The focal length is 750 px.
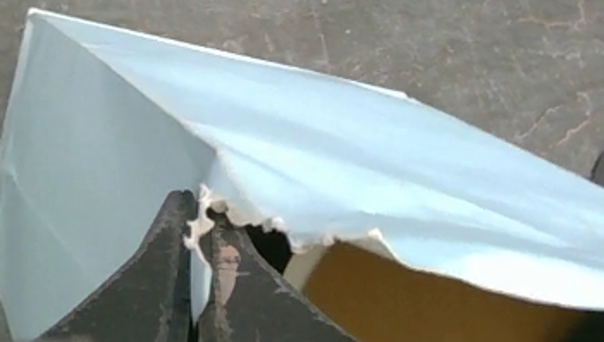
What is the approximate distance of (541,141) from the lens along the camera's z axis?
571 millimetres

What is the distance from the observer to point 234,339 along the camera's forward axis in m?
0.079

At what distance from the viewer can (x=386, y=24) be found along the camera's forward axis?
53.3 centimetres

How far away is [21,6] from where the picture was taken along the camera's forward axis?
397 millimetres

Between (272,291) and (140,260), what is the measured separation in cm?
2.2

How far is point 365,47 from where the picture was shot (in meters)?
0.516

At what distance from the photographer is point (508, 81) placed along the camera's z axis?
0.577 meters

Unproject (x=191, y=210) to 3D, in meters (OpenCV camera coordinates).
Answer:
(-0.020, 0.007, 0.132)

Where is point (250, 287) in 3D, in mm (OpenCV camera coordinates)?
(-7, 15, 96)

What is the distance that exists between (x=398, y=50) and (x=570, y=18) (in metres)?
0.195

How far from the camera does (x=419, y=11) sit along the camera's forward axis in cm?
55.4

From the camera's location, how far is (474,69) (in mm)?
563

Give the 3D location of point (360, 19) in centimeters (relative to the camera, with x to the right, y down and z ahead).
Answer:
(4.0, -10.6, 52.2)

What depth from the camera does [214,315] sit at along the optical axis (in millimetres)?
87
